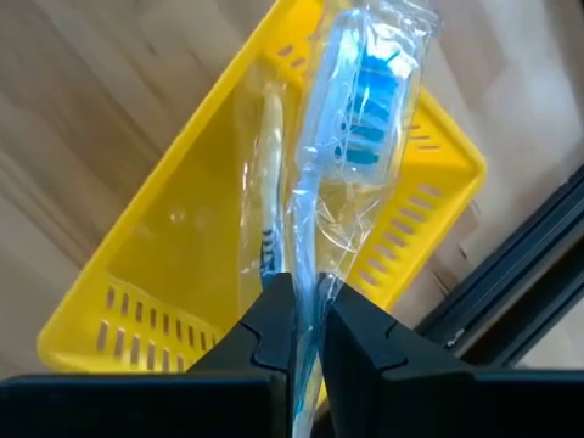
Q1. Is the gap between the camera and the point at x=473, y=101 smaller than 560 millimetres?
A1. yes

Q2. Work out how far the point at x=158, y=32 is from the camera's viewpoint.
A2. 158 millimetres

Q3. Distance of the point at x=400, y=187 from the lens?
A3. 195 millimetres

